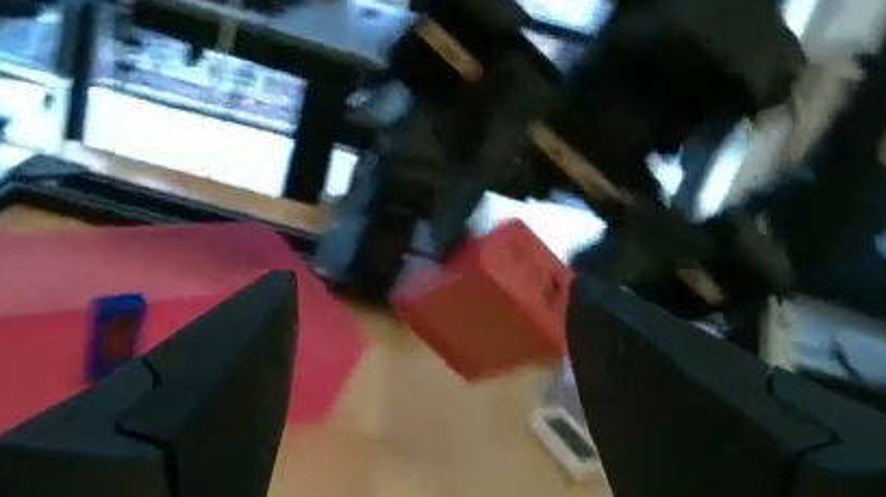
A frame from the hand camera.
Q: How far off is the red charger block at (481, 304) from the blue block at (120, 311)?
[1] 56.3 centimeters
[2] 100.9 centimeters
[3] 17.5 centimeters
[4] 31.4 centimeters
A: 4
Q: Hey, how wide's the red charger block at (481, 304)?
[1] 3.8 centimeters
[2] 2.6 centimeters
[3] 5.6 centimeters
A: 3
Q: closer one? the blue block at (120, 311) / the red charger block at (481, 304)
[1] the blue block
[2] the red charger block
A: 2
